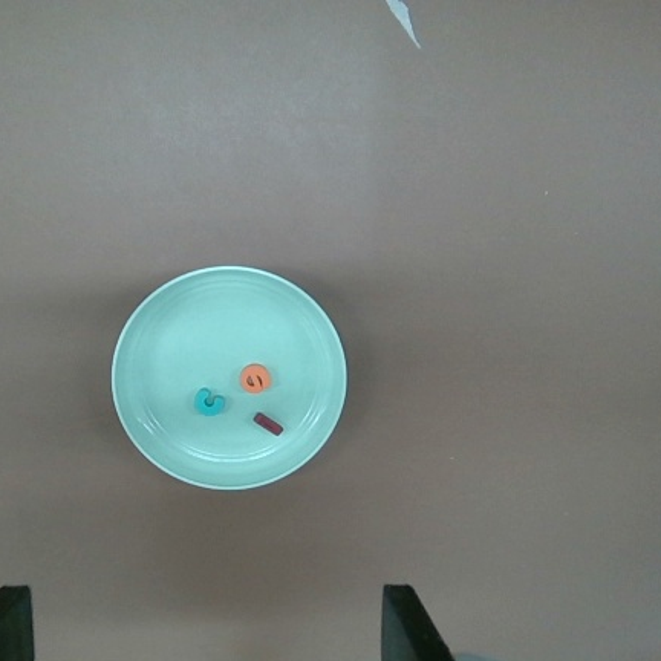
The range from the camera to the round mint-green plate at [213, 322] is 50.5 cm.
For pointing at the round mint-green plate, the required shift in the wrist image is up.
